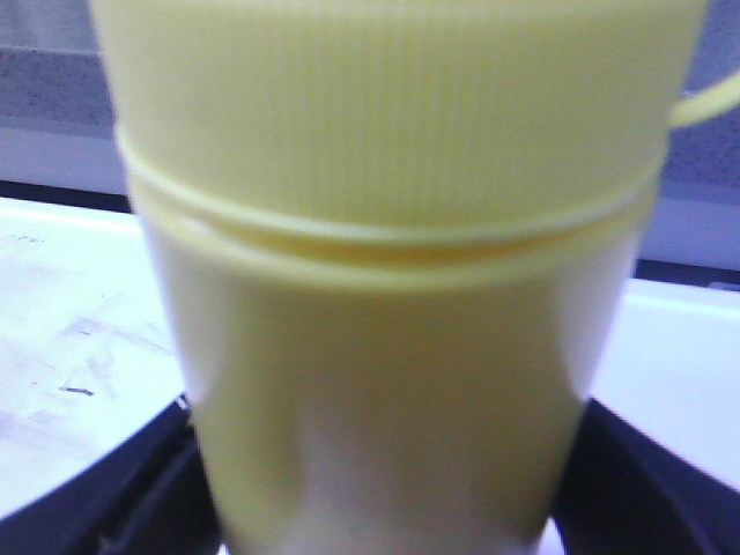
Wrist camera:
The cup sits 0.06 metres from the gripper's fingertips.
